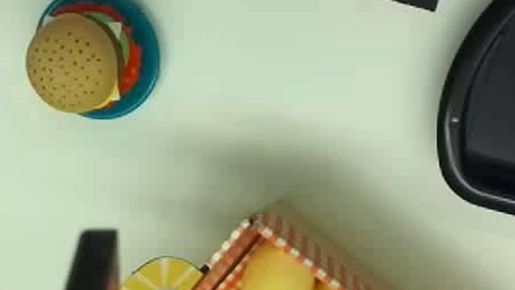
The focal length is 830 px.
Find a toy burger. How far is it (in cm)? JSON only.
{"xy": [91, 48], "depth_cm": 57.0}
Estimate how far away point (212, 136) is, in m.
0.628
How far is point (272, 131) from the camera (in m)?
0.613
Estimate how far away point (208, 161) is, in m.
0.635
